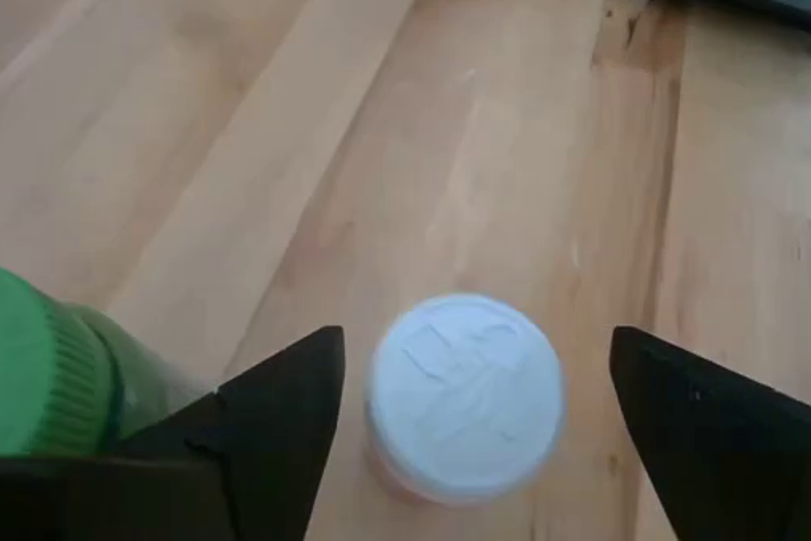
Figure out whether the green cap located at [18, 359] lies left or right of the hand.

left

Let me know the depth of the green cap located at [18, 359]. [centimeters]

approx. 7.3 centimeters

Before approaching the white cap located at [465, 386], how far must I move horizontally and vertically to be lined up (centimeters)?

0.5 centimeters left and 0.0 centimeters down

